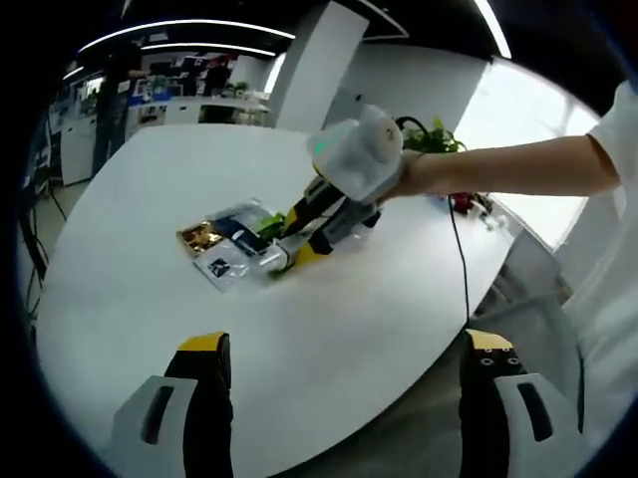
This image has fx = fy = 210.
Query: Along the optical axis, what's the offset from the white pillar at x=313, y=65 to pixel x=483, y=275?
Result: About -55.5 inches.
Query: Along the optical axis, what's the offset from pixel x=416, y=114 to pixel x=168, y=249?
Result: About -77.7 inches.
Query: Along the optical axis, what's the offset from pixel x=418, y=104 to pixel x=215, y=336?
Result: About -80.0 inches.
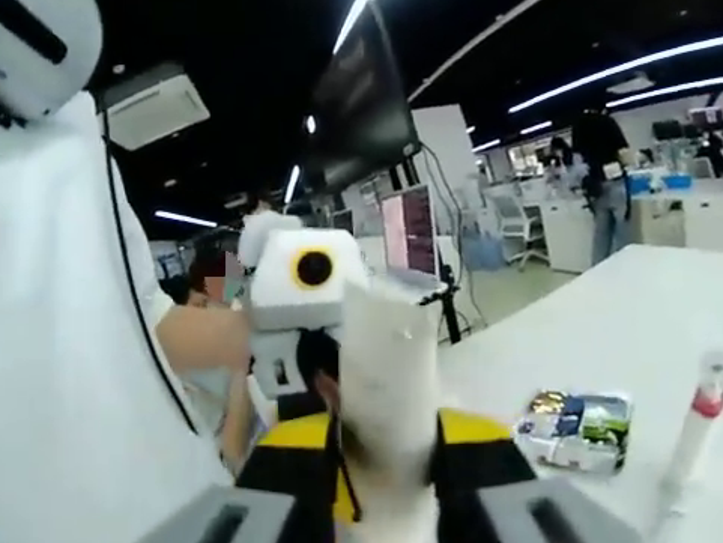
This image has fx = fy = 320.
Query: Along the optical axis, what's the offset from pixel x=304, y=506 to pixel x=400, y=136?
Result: About 18.3 inches.
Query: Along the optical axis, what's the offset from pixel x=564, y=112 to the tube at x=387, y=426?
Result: About -152.7 inches.
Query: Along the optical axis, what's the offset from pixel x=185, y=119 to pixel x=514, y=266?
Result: About 35.7 inches.
